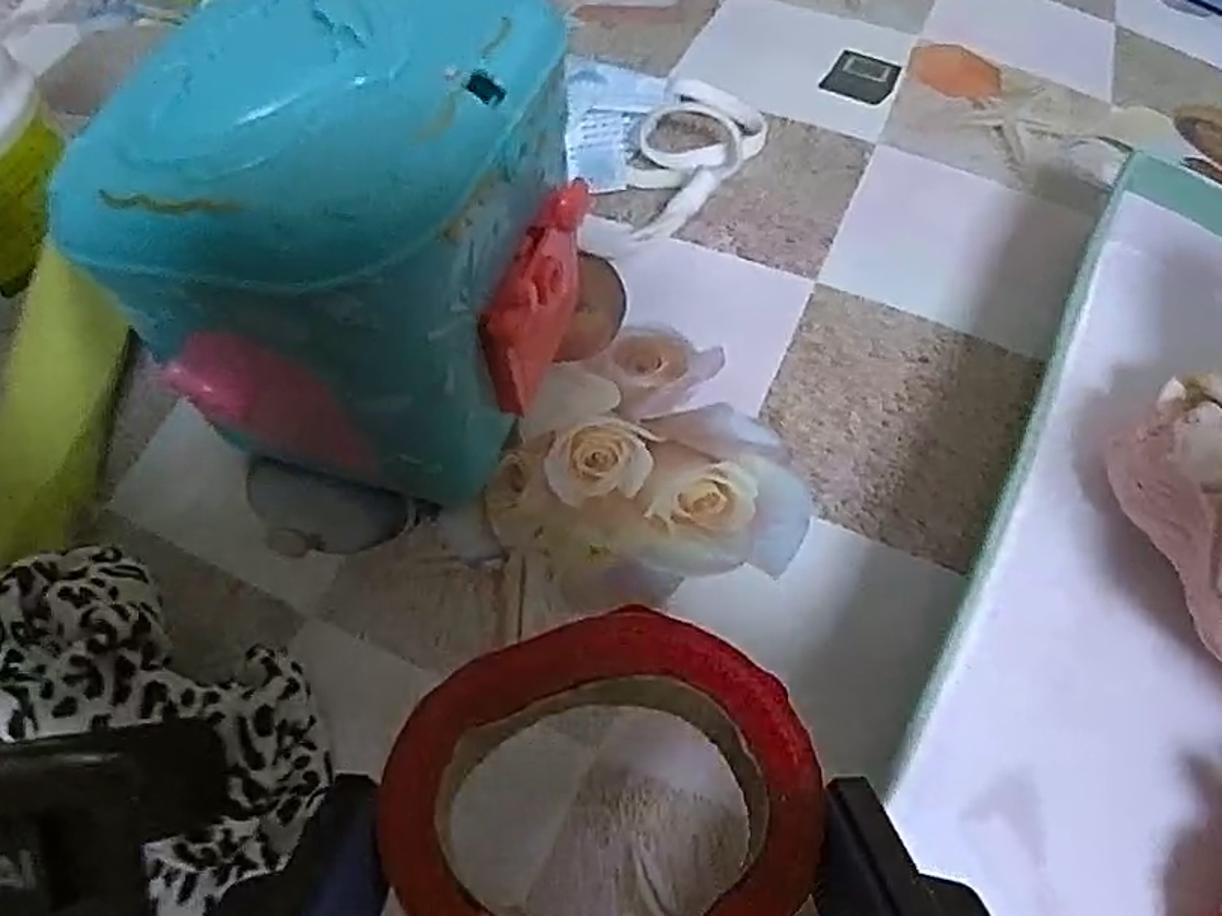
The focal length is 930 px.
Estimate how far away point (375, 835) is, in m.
0.111
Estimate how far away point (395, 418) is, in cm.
15.6
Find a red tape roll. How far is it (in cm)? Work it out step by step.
Pixel: (635, 656)
Edge pixels: (399, 899), (812, 750)
Apparent size = √((812 − 399)² + (899 − 750)²) = 439 px
Physical size ≈ 5.5 cm
Distance from the camera = focal length × physical size ÷ apparent size = 930 × 5.5 ÷ 439 = 11.7 cm
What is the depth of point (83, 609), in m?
0.151
